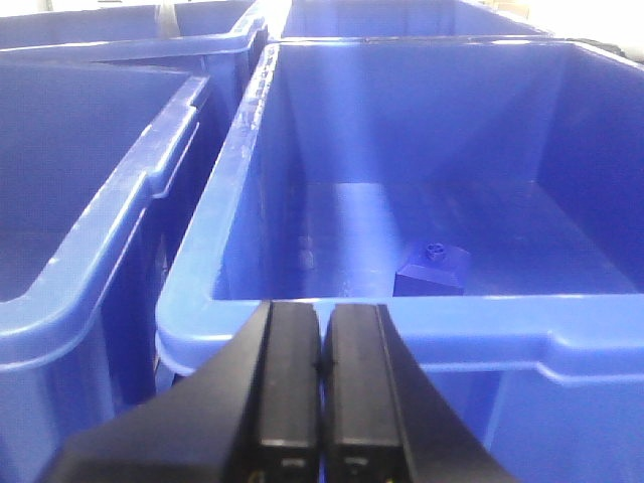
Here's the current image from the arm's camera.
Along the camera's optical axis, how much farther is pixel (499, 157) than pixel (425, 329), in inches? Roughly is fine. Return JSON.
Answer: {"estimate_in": 18}
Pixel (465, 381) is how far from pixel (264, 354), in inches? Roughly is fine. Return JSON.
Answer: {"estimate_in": 4}
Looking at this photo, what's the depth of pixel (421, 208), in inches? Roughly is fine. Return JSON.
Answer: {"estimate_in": 22}
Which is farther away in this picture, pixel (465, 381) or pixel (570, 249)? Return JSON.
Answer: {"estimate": "pixel (570, 249)"}
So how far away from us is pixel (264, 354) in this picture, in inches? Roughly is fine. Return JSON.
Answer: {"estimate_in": 4}
